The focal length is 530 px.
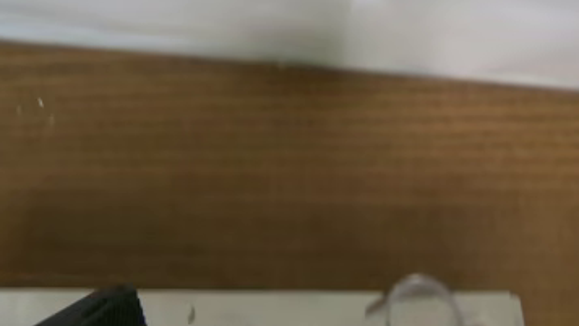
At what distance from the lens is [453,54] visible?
27.1 cm

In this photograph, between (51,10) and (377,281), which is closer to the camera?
(377,281)

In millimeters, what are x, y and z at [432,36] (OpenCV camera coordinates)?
(73, -64, 262)

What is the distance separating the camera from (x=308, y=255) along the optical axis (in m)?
0.238

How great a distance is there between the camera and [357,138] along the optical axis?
0.267 m

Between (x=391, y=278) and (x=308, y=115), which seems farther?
(x=308, y=115)

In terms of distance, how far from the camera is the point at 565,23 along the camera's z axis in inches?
9.54

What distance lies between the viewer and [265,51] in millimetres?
284

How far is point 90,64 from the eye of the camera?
0.290 meters

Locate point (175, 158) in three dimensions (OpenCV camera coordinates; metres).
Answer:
(-0.052, -0.002, 0.262)

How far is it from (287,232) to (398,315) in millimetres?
108

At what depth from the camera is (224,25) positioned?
10.67 inches

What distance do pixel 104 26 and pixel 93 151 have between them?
0.066 m

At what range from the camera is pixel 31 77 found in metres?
0.286

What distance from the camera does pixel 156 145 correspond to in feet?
0.871

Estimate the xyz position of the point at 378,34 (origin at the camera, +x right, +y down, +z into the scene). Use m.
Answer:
(0.046, -0.065, 0.266)

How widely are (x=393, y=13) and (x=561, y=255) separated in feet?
0.462

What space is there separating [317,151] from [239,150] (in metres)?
0.038

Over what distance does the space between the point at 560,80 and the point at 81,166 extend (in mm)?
250

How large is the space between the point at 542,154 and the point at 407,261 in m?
0.096

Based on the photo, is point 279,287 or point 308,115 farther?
point 308,115
